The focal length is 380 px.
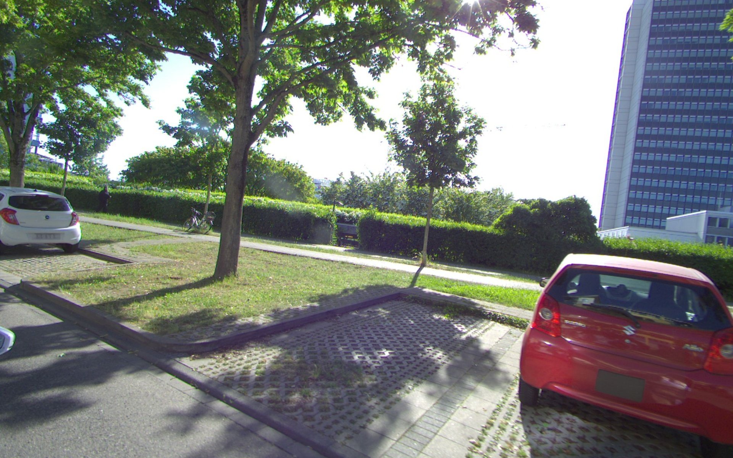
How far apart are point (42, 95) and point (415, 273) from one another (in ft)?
44.9

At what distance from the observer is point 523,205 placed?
53.8 ft

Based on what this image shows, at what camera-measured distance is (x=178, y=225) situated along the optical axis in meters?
20.2

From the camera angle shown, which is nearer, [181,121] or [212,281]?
[212,281]

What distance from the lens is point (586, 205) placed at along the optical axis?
16241mm

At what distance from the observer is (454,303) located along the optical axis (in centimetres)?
746

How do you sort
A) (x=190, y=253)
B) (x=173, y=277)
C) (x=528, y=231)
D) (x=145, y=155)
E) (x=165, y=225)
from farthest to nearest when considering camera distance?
1. (x=145, y=155)
2. (x=165, y=225)
3. (x=528, y=231)
4. (x=190, y=253)
5. (x=173, y=277)

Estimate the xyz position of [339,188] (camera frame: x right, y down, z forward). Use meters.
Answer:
(-2.74, -4.72, 36.41)

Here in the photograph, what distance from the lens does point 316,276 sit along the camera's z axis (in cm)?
919

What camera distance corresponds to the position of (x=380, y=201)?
35.0 m

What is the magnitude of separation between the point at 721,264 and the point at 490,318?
11.9 m

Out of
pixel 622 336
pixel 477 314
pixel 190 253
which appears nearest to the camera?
pixel 622 336

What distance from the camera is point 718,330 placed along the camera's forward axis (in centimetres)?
282

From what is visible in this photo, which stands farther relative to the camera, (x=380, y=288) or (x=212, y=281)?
(x=380, y=288)

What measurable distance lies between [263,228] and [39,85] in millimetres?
10085

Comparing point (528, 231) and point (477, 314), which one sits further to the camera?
point (528, 231)

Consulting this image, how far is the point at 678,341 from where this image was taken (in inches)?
113

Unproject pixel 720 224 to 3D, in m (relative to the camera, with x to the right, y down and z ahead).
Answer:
(64.12, -2.51, 68.57)

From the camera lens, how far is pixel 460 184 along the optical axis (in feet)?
39.7

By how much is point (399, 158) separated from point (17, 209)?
976 cm

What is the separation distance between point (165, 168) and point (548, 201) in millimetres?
38007

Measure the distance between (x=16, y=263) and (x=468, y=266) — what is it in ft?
43.6

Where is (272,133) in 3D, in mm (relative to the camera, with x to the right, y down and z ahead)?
(-2037, -2164, 8017)
